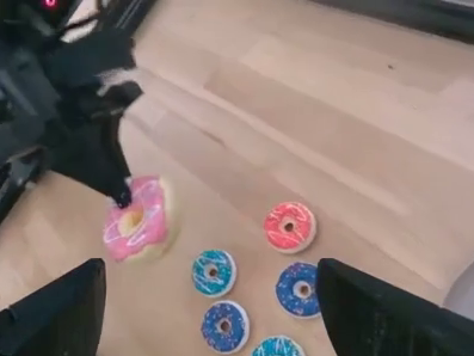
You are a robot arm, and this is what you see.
Operator: closest to fingertips? the light blue donut near (214, 268) / the pink donut near (137, 232)
Tell me briefly.
Robot: Looks like the pink donut.
